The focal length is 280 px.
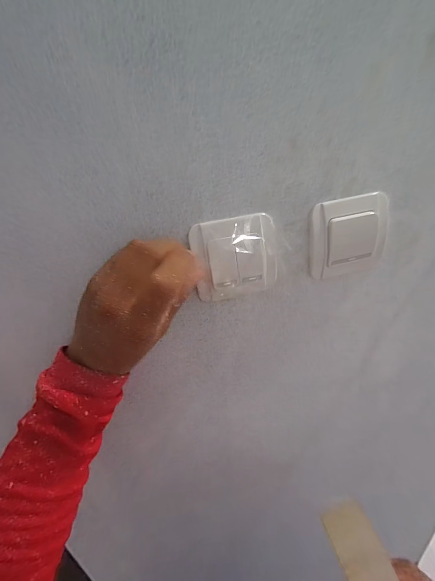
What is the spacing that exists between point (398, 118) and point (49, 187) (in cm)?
29.4

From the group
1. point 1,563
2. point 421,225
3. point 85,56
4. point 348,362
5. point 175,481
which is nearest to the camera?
point 85,56

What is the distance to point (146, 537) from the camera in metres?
0.46

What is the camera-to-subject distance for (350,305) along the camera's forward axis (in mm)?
323

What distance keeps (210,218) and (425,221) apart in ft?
0.75

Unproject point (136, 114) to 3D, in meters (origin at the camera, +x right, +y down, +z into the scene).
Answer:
(-0.059, -0.128, 0.208)

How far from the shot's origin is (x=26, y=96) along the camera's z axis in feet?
0.64

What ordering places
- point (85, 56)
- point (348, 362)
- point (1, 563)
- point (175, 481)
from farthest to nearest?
1. point (175, 481)
2. point (348, 362)
3. point (1, 563)
4. point (85, 56)

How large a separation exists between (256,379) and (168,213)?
224 millimetres

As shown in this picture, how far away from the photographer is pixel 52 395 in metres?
0.22

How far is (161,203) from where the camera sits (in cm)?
23.9

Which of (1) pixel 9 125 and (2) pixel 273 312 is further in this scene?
(2) pixel 273 312

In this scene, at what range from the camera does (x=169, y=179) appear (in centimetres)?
23.3

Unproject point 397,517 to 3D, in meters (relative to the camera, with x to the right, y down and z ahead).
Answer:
(0.389, 0.489, 0.599)

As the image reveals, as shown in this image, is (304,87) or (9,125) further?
(304,87)

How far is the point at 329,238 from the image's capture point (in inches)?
10.61

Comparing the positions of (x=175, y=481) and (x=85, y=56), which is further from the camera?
(x=175, y=481)

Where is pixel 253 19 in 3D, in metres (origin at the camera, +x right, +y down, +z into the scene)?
(0.025, -0.188, 0.197)

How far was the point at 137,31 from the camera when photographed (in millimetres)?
190

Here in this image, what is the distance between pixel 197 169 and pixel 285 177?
7.8 cm

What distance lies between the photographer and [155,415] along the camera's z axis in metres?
0.34

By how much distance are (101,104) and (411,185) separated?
0.28 meters

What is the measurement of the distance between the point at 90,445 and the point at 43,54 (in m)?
0.29
